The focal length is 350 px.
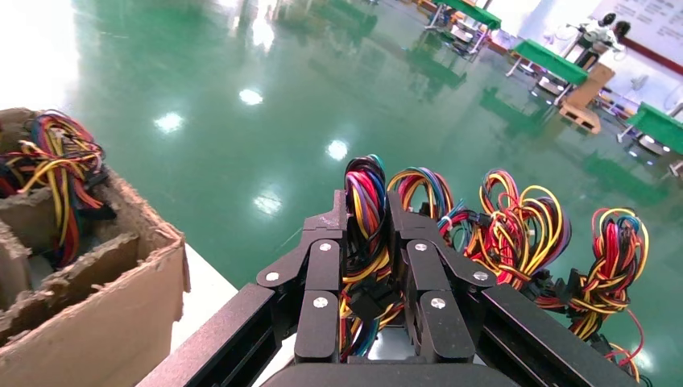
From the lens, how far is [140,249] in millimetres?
345

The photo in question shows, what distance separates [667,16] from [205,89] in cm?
628.2

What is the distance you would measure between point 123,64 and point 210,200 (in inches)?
44.65

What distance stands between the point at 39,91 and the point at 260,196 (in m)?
1.161

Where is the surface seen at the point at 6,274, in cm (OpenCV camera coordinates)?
(-28.1, 6.4, 29.1)

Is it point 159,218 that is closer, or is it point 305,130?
point 159,218

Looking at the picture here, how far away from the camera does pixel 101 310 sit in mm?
273

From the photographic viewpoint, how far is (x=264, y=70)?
2534 millimetres

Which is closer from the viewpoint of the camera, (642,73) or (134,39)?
(134,39)

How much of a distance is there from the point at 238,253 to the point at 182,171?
1.681 ft

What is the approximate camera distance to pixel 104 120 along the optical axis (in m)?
1.657

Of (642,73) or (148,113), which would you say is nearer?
(148,113)

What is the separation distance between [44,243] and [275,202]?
4.309 ft

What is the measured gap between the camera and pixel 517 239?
298 millimetres

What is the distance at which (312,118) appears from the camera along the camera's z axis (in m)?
2.302

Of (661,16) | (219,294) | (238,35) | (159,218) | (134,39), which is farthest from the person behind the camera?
(661,16)

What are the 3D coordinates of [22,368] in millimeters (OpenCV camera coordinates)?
(-217, 116, 237)

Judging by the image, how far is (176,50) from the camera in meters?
2.317

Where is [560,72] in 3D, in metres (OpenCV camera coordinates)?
(3.086, -1.779, 4.951)

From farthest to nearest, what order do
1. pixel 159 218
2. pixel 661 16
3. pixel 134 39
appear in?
pixel 661 16, pixel 134 39, pixel 159 218

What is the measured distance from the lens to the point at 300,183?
1.825m

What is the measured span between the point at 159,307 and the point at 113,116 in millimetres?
1720

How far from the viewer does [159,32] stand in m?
2.409
